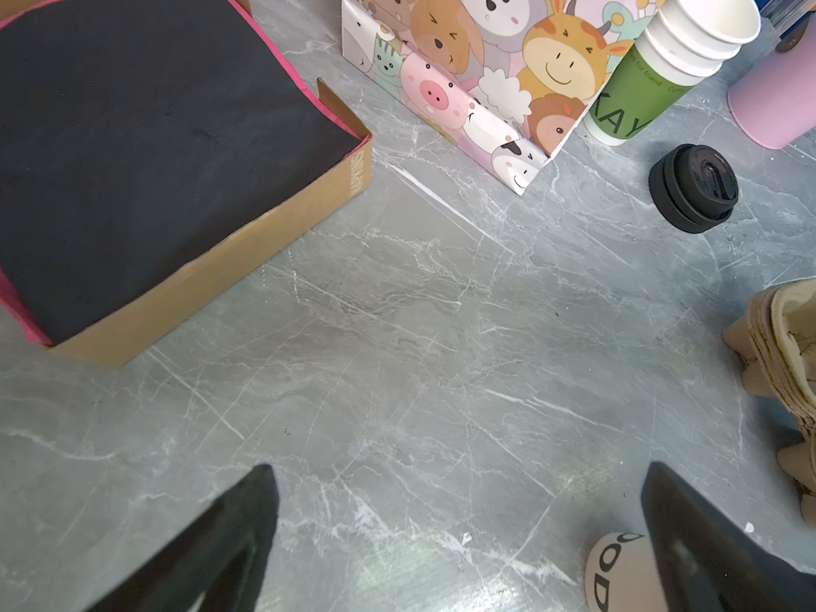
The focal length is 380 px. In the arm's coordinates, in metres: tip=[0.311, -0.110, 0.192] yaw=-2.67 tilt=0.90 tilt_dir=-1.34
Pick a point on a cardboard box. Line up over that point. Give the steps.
Cardboard box: pixel (109, 343)
Going straight down, the gripper lands at: (387, 457)
Error right in the image ~ -0.157 m
Error up in the image ~ 0.056 m
Image right, in the arm's axes = (cos(yaw), sin(yaw)) = (cos(-2.67), sin(-2.67)) = (-0.891, -0.454)
Image up, in the arm's axes = (-sin(yaw), cos(yaw)) = (0.454, -0.891)
Move = error right * image right + error up * image up = -0.157 * (-0.891, -0.454) + 0.056 * (0.454, -0.891) = (0.165, 0.021) m
New position = tip + move = (0.311, -0.110) + (0.165, 0.021) = (0.476, -0.089) m
Length of the move = sqrt(0.165**2 + 0.021**2) = 0.166 m
Lined up already (within 0.02 m)? 0.166 >= 0.02, so no
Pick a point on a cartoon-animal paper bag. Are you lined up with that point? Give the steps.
Cartoon-animal paper bag: pixel (492, 32)
Going straight down, the gripper lands at: (387, 457)
Error right in the image ~ 0.038 m
Error up in the image ~ 0.242 m
Image right, in the arm's axes = (cos(yaw), sin(yaw)) = (cos(-2.67), sin(-2.67)) = (-0.891, -0.454)
Image up, in the arm's axes = (-sin(yaw), cos(yaw)) = (0.454, -0.891)
Move = error right * image right + error up * image up = 0.038 * (-0.891, -0.454) + 0.242 * (0.454, -0.891) = (0.076, -0.233) m
New position = tip + move = (0.311, -0.110) + (0.076, -0.233) = (0.387, -0.343) m
Length of the move = sqrt(0.076**2 + (-0.233)**2) = 0.245 m
Lined up (within 0.02 m)? 0.245 >= 0.02, so no
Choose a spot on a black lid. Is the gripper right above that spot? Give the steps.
Black lid: pixel (693, 178)
Going straight down, the gripper lands at: (387, 457)
Error right in the image ~ 0.283 m
Error up in the image ~ 0.236 m
Image right, in the arm's axes = (cos(yaw), sin(yaw)) = (cos(-2.67), sin(-2.67)) = (-0.891, -0.454)
Image up, in the arm's axes = (-sin(yaw), cos(yaw)) = (0.454, -0.891)
Move = error right * image right + error up * image up = 0.283 * (-0.891, -0.454) + 0.236 * (0.454, -0.891) = (-0.145, -0.339) m
New position = tip + move = (0.311, -0.110) + (-0.145, -0.339) = (0.166, -0.449) m
Length of the move = sqrt((-0.145)**2 + (-0.339)**2) = 0.369 m
Lined up (within 0.02 m)? 0.369 >= 0.02, so no
